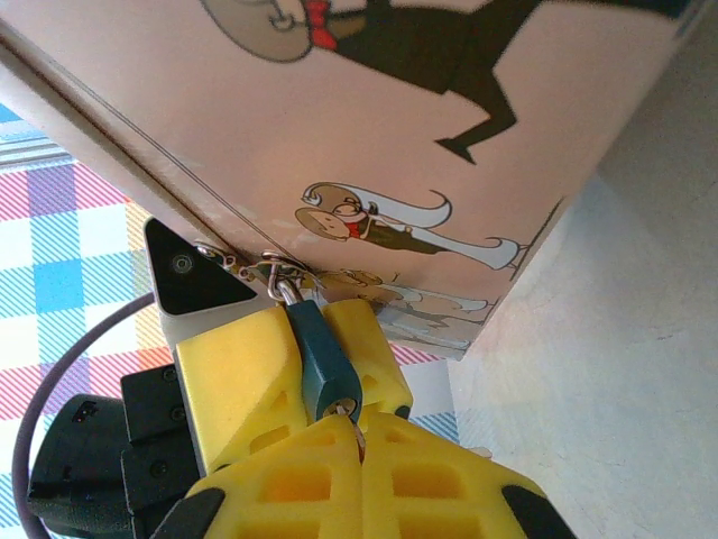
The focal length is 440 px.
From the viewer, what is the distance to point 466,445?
604 millimetres

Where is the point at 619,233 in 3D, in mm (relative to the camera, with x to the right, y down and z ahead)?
(115, -16, 189)

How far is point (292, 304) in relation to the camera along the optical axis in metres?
0.107

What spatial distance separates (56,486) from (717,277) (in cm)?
27.9

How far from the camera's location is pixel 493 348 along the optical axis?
408 millimetres

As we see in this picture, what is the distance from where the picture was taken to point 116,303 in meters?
0.765

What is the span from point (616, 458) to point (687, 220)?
130 mm

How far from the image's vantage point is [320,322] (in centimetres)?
10.6

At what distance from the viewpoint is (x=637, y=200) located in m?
0.174

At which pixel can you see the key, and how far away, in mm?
(360, 442), 77 mm

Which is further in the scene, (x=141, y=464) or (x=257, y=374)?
(x=141, y=464)

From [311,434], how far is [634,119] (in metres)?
0.170

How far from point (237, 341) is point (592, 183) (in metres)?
0.179

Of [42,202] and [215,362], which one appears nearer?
[215,362]

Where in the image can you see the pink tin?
(369,124)

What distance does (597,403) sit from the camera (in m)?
0.228

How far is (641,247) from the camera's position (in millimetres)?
176

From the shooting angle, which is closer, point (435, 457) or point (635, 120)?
point (435, 457)

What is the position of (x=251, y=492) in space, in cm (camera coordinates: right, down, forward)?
(-1.5, 3.2, 6.4)
